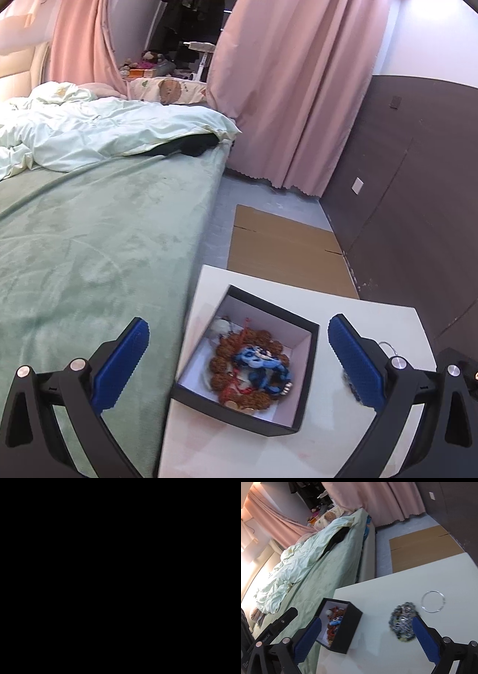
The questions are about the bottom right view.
**Question:** Please estimate how far point (361, 609) lies from the box at (345, 629). Roughly is fine.
**Answer:** My estimate is 0.08 m.

**Question:** Distance of point (372, 609) from the lens? Roughly is fine.
**Answer:** Its depth is about 0.27 m.

**Question:** How far is point (447, 579) from where the picture was taken? Roughly is fine.
**Answer:** Maybe 0.20 m.

**Question:** Depth to the box at (345, 629), please. Roughly is fine.
**Answer:** Close to 0.23 m.

**Question:** Let me know the depth of point (361, 609). Roughly is fine.
**Answer:** Somewhere near 0.29 m.

**Question:** Work out which of point (433, 633) and point (287, 514) is closer to the camera.
**Answer:** Point (433, 633) is in front.

**Question:** How far away does point (378, 525) sit from the point where this was shot? Roughly is fine.
**Answer:** I'd estimate 1.55 m.

**Question:** Depth estimate for point (276, 615), please. Roughly is fine.
**Answer:** It's about 0.65 m away.

